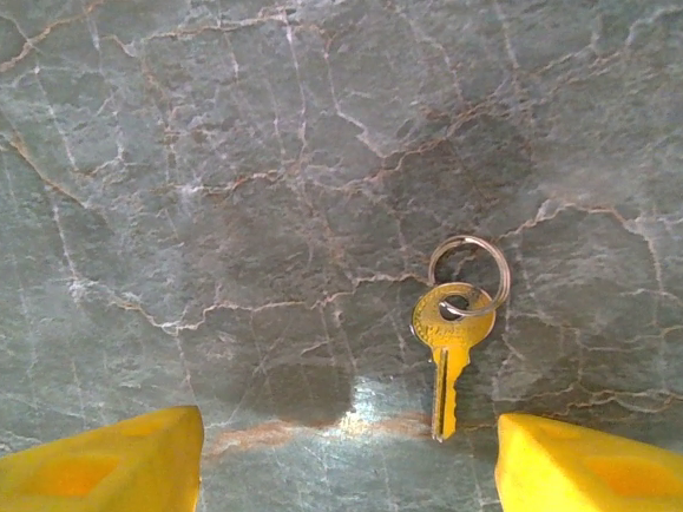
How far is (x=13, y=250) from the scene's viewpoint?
0.367ft

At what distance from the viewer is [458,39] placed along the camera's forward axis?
79 mm

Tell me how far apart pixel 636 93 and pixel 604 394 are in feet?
0.176

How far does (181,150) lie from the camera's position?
3.77 inches

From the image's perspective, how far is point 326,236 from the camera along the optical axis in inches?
3.62

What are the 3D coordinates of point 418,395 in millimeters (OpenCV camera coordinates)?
(16, 29, 94)

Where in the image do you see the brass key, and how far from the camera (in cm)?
[447,342], 8.7 cm

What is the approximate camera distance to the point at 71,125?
10.1 centimetres

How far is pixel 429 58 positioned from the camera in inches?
3.18

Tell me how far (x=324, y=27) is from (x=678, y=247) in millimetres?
73

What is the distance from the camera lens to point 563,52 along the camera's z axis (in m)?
0.076

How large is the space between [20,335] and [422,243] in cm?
10.4

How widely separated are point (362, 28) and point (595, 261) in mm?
59

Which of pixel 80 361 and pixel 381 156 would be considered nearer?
pixel 381 156

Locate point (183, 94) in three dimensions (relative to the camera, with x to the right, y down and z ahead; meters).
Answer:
(-0.032, -0.033, 0.093)

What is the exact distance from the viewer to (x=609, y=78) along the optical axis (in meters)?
0.075

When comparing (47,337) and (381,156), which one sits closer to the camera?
(381,156)
